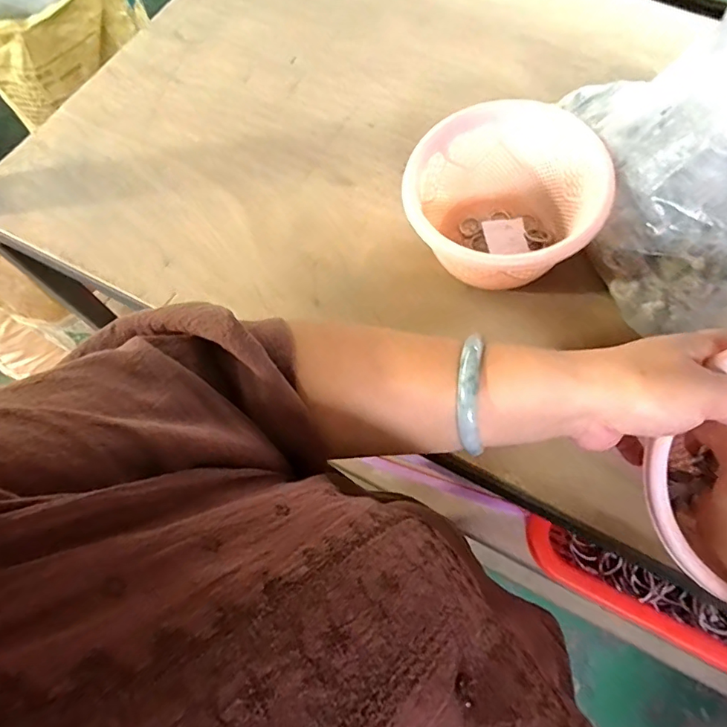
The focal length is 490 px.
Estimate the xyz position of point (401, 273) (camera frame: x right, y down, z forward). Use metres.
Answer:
(0.034, -0.081, 0.440)

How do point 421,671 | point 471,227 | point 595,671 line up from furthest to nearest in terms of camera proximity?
point 595,671 > point 471,227 > point 421,671

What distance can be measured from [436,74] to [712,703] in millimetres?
1381

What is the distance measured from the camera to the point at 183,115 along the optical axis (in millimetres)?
513

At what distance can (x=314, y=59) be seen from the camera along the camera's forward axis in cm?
54.1

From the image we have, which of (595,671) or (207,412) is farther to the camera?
(595,671)

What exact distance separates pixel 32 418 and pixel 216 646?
0.104 meters

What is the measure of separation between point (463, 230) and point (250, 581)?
36.8 cm

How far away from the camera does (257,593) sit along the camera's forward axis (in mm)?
163

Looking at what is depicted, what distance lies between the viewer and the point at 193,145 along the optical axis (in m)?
0.496

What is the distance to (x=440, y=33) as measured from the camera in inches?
22.15

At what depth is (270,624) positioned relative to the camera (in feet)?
0.515

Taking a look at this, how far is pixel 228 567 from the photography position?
16.8 centimetres

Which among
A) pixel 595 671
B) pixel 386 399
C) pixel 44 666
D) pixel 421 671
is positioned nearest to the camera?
pixel 44 666

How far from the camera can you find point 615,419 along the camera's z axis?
0.813 feet

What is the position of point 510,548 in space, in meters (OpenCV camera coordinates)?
(0.212, 0.267, 0.711)

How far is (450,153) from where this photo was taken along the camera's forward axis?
0.411 m

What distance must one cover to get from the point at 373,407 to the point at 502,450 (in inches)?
5.77

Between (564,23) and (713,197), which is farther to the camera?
(564,23)

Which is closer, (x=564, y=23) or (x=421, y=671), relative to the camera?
(x=421, y=671)

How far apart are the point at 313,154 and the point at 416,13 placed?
24.2cm

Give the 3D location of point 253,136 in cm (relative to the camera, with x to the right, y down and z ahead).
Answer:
(-11.2, -23.2, 50.3)

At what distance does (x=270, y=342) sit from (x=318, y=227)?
0.217 meters
